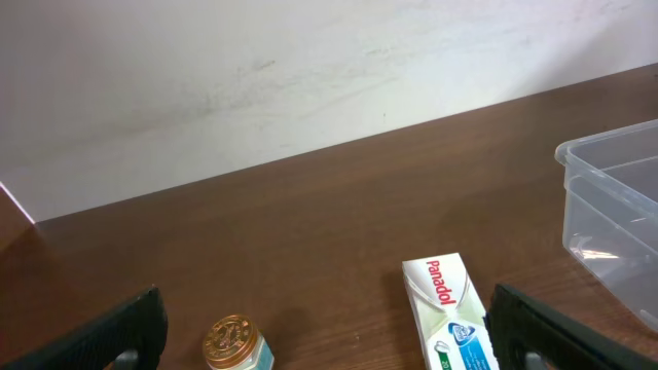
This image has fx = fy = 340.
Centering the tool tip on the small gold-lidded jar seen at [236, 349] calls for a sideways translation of 6.4 cm to the left.
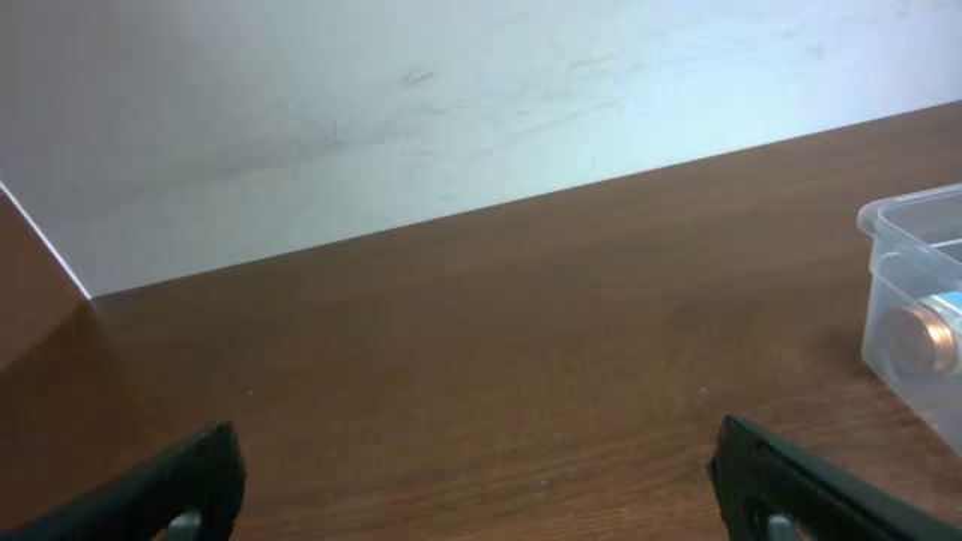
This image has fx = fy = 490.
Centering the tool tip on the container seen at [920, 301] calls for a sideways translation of 21.1 cm to the right.
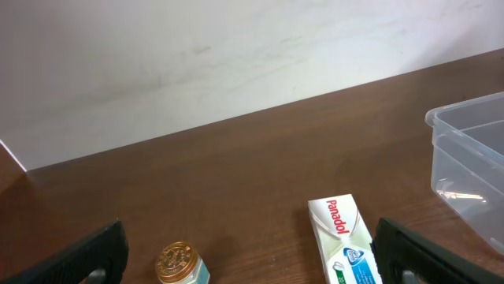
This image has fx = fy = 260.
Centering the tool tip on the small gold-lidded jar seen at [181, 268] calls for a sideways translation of 6.4 cm to the left.
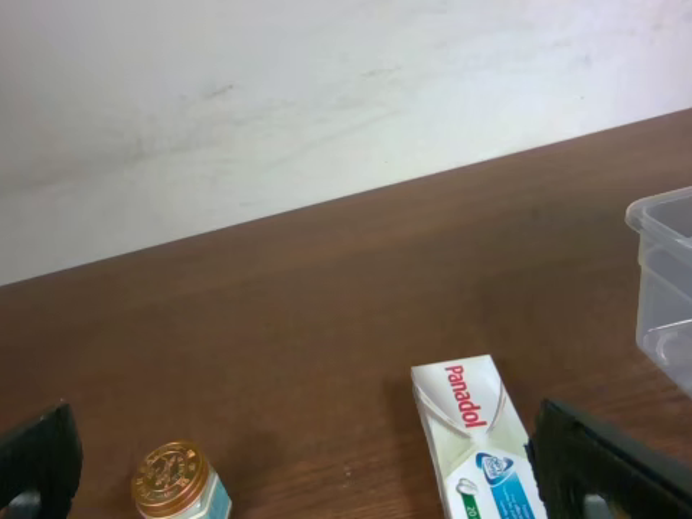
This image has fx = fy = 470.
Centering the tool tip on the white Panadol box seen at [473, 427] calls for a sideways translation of 8.8 cm to the right.
